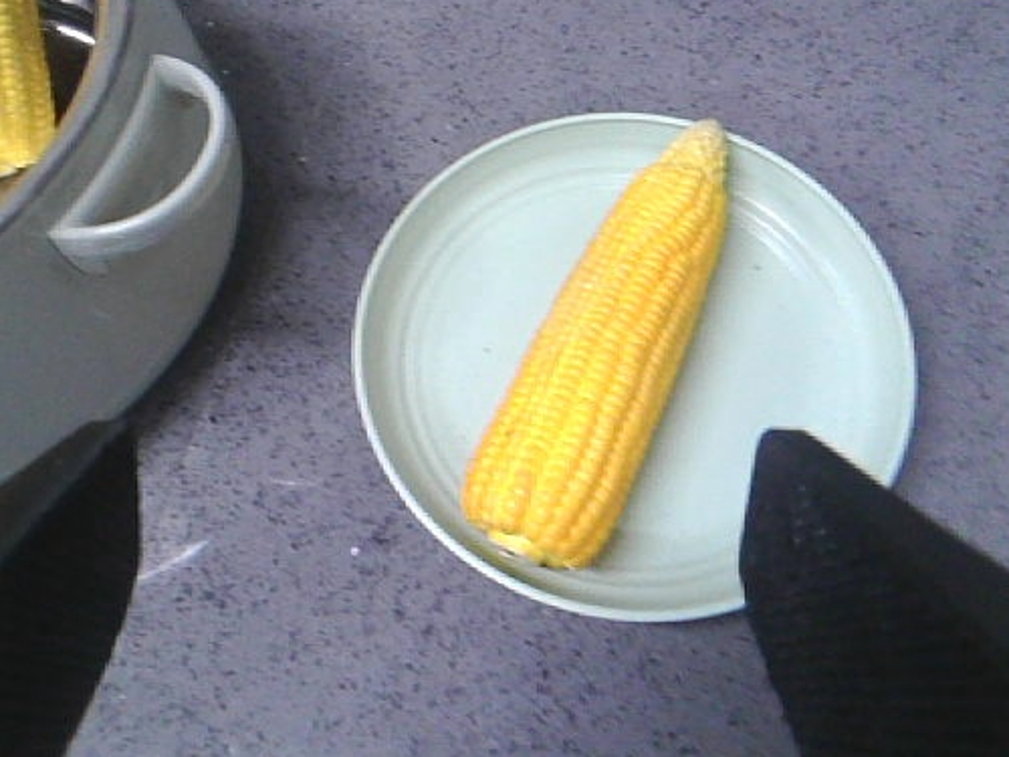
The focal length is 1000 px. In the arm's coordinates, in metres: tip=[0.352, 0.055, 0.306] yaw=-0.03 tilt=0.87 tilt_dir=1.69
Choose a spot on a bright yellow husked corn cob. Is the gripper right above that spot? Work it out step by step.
Bright yellow husked corn cob: at (564, 443)
Where the gripper would land: (553, 688)
Gap right in the picture ~ 0.008 m
Gap up in the picture ~ 0.068 m
Picture right, in the arm's axes = (cos(yaw), sin(yaw)) = (cos(-0.03), sin(-0.03)) = (1.000, -0.030)
Picture up, in the arm's axes = (-sin(yaw), cos(yaw)) = (0.030, 1.000)
Move = gap right * picture right + gap up * picture up = 0.008 * (1.000, -0.030) + 0.068 * (0.030, 1.000) = (0.010, 0.068) m
New position = tip + move = (0.352, 0.055) + (0.010, 0.068) = (0.362, 0.123) m
Length of the move = sqrt(0.010**2 + 0.068**2) = 0.069 m
Lined up (within 0.02 m)? 0.069 >= 0.02, so no
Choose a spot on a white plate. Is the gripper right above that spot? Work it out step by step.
White plate: at (802, 346)
Where the gripper would land: (553, 688)
Gap right in the picture ~ 0.095 m
Gap up in the picture ~ 0.116 m
Picture right, in the arm's axes = (cos(yaw), sin(yaw)) = (cos(-0.03), sin(-0.03)) = (1.000, -0.030)
Picture up, in the arm's axes = (-sin(yaw), cos(yaw)) = (0.030, 1.000)
Move = gap right * picture right + gap up * picture up = 0.095 * (1.000, -0.030) + 0.116 * (0.030, 1.000) = (0.098, 0.113) m
New position = tip + move = (0.352, 0.055) + (0.098, 0.113) = (0.450, 0.168) m
Length of the move = sqrt(0.098**2 + 0.113**2) = 0.150 m
Lined up (within 0.02 m)? 0.150 >= 0.02, so no
